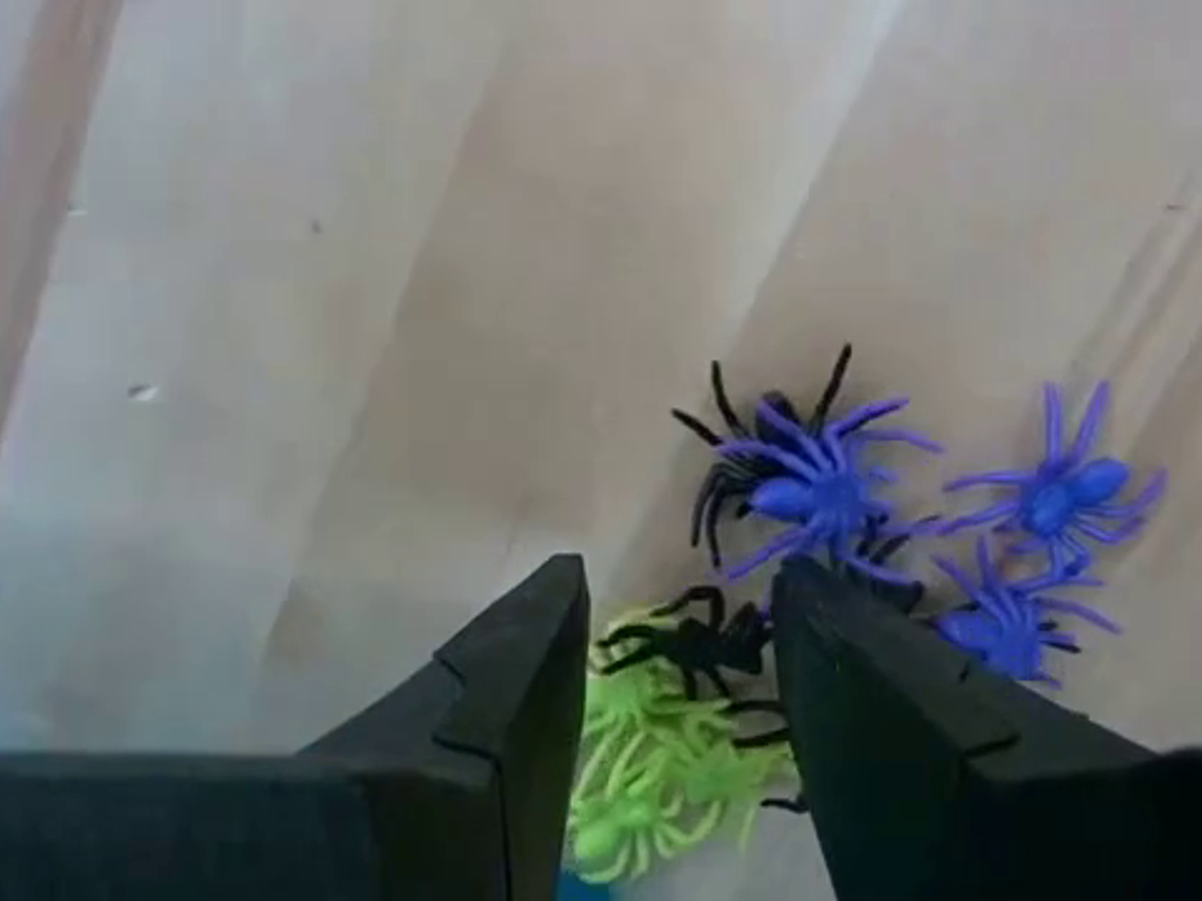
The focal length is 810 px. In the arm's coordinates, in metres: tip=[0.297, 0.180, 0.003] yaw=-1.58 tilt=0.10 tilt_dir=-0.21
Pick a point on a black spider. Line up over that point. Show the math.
Black spider: at (689, 639)
Spot straight below the gripper: (679, 563)
Error right in the picture ≈ 0.002 m
Error up in the picture ≈ -0.012 m
Picture right, in the arm's axes = (cos(yaw), sin(yaw)) = (cos(-1.58), sin(-1.58)) = (-0.009, -1.000)
Picture up, in the arm's axes = (-sin(yaw), cos(yaw)) = (1.000, -0.009)
Move = error right · picture right + error up · picture up = 0.002 · (-0.009, -1.000) + (-0.012) · (1.000, -0.009) = (-0.012, -0.002) m
Goal = tip + move = (0.297, 0.180) + (-0.012, -0.002) = (0.285, 0.178) m
Length of the move = √((-0.012)² + (-0.002)²) = 0.012 m
Lined up already (within 0.02 m)? 0.012 < 0.02, so yes
